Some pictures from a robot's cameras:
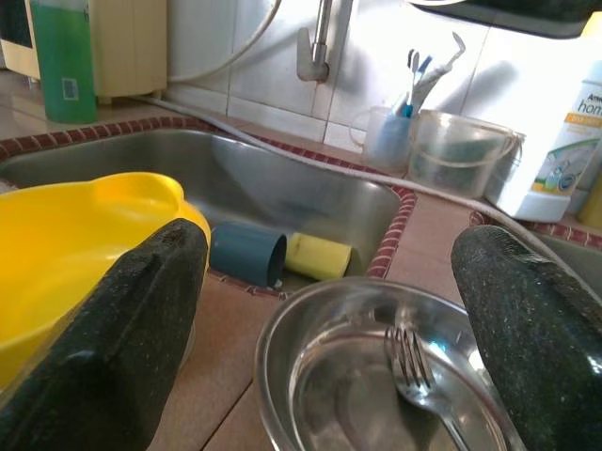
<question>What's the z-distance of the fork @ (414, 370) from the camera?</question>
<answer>around 205 millimetres</answer>
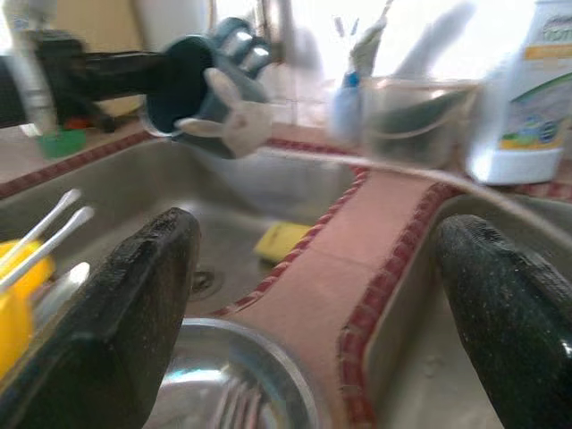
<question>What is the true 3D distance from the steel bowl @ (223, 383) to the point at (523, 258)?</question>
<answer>around 165 millimetres</answer>
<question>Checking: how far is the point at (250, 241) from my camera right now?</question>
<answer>around 571 millimetres</answer>
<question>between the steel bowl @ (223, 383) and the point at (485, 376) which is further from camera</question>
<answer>the steel bowl @ (223, 383)</answer>
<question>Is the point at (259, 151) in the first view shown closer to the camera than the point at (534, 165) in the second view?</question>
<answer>no</answer>
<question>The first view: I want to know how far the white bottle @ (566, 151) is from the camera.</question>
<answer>around 416 millimetres</answer>
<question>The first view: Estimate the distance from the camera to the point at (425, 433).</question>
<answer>around 180 millimetres</answer>
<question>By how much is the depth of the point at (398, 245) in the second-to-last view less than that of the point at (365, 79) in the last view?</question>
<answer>54 millimetres</answer>
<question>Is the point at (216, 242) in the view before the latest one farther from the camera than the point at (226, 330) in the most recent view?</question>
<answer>yes</answer>
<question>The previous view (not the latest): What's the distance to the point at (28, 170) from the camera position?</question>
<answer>around 409 millimetres</answer>
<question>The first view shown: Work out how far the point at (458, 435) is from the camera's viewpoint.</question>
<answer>around 175 millimetres</answer>
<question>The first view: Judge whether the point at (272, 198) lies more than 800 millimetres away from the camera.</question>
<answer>no</answer>
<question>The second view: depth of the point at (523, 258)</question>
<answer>around 71 millimetres</answer>
